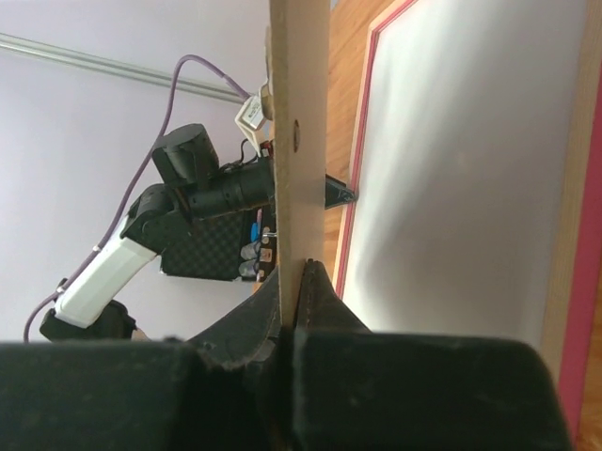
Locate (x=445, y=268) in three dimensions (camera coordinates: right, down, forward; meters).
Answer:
(0.125, 0.037, 0.347)

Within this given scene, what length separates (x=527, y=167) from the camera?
0.910ft

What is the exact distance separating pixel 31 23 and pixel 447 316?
118.6cm

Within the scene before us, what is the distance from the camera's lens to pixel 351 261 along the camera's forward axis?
515 millimetres

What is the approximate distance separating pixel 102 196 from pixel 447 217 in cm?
95.8

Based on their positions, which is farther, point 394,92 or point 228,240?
point 228,240

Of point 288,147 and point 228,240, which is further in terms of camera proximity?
point 228,240

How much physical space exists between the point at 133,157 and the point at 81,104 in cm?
18.4

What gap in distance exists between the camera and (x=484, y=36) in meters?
0.335

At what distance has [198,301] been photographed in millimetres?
1116

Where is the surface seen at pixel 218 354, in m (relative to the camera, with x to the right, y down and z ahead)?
(-0.014, 0.022, 0.070)

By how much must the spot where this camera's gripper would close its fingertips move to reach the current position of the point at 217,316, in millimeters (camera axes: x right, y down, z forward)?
(-229, 235, 981)

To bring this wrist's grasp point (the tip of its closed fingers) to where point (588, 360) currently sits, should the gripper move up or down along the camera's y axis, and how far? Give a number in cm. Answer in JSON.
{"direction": "down", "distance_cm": 5.8}

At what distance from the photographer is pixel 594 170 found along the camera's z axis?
0.231 metres

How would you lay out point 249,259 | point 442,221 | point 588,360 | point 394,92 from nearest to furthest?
point 588,360
point 442,221
point 394,92
point 249,259

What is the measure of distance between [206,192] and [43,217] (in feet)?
2.373

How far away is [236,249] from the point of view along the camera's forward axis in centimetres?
109.6

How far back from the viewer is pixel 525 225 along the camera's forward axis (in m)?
0.272

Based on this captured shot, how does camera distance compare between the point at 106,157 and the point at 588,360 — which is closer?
the point at 588,360

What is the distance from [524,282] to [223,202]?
359 mm

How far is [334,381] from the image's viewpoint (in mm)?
32

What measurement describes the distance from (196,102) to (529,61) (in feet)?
3.320

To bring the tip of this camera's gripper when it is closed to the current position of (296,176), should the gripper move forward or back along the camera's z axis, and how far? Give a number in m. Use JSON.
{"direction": "back", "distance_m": 0.043}

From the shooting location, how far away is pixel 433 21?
0.414m

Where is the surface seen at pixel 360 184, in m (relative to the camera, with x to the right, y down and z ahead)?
(0.079, -0.054, 0.531)

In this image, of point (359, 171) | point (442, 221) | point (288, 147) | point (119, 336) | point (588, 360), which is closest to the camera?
point (288, 147)

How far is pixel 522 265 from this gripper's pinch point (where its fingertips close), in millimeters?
196
